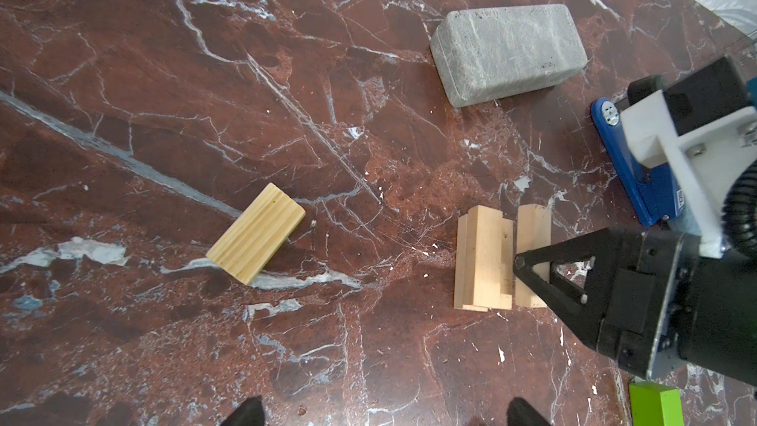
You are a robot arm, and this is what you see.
If you cropped inward from the left edge of this photo, which would be cut off first, the pale wood block at 247,245 or the lime green block at 653,398?
Answer: The pale wood block.
Suppose someone at the camera is told the pale wood block at 247,245 is rightward of the lime green block at 653,398. Were they told the truth?
Answer: No.
First claim: the lime green block at 653,398 is closer to the camera than the pale wood block at 247,245. Second claim: the pale wood block at 247,245 is closer to the camera than the lime green block at 653,398. Which should be rejected, the second claim or the first claim?
Answer: The first claim.
With image rows numbered from the top starting at zero, is the row number of the lime green block at 653,398 larger than that of the pale wood block at 247,245?
Answer: Yes.
